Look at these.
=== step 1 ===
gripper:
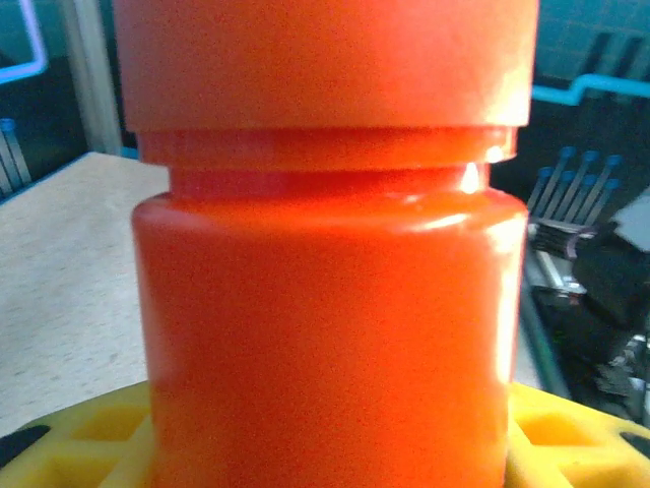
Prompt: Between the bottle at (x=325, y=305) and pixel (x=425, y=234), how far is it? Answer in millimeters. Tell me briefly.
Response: approx 14 mm

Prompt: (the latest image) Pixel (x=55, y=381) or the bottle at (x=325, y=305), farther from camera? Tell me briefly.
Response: It's pixel (x=55, y=381).

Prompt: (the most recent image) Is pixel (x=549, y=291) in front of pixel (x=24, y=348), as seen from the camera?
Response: No.

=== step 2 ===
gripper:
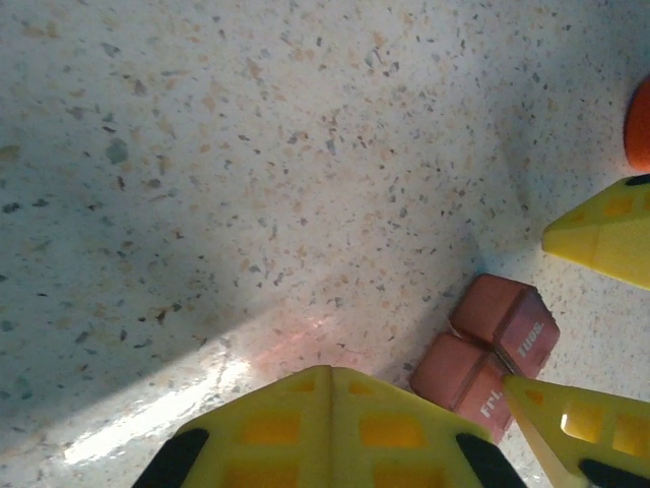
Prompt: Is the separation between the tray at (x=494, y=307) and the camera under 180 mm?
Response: Yes.

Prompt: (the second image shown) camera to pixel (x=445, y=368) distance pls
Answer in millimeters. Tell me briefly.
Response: Looks like 140 mm.

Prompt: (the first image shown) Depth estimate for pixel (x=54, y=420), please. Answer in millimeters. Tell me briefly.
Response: That's 64 mm.

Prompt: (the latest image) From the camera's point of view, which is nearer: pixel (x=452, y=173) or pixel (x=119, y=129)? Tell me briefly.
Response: Pixel (x=119, y=129), by the look of it.

